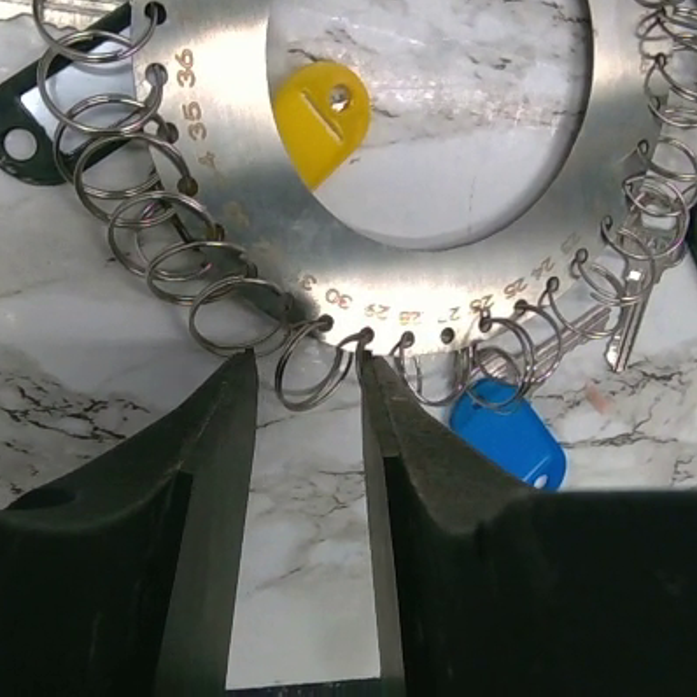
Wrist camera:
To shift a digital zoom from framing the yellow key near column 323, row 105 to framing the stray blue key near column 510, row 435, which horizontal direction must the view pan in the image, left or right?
right
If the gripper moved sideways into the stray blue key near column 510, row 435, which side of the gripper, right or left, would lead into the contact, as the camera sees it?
right
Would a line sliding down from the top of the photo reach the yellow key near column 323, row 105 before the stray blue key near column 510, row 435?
yes
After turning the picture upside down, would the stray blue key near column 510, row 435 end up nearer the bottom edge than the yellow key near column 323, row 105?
no
